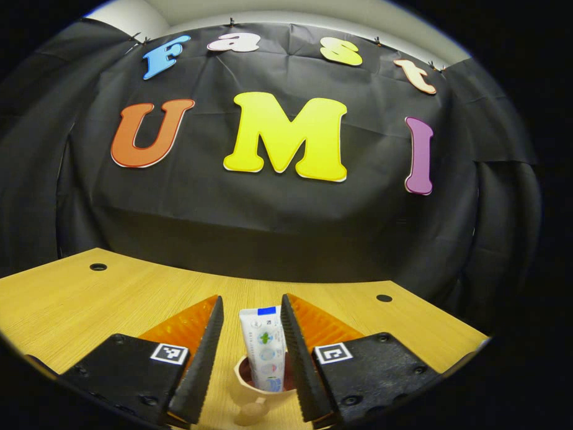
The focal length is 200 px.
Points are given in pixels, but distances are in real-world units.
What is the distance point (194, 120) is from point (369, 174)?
0.55 m

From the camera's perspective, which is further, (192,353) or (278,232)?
(278,232)

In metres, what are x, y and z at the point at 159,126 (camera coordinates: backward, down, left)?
(-0.456, -0.315, 0.376)

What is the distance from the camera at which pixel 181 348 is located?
0.188 ft

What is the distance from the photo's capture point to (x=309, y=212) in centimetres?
52.7

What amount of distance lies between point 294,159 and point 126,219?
525 mm

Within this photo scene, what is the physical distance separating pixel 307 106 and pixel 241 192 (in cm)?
35.4

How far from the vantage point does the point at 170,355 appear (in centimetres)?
5.0

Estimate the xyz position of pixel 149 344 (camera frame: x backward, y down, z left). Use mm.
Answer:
(-52, 65, 56)

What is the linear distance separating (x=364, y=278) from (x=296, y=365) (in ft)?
2.00

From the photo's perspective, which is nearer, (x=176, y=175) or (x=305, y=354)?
(x=305, y=354)

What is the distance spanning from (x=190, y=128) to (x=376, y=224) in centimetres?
64.2

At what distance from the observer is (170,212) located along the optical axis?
1.545ft

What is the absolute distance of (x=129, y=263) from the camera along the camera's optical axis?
423 millimetres

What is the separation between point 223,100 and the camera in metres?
0.49

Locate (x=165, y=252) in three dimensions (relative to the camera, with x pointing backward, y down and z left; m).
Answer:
(-0.477, 0.122, 0.340)

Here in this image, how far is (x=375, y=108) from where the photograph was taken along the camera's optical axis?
1.779 ft

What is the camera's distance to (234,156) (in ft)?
1.62

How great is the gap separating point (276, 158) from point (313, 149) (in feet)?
0.36

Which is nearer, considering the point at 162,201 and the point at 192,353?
the point at 192,353

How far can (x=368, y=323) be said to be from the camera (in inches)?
13.63
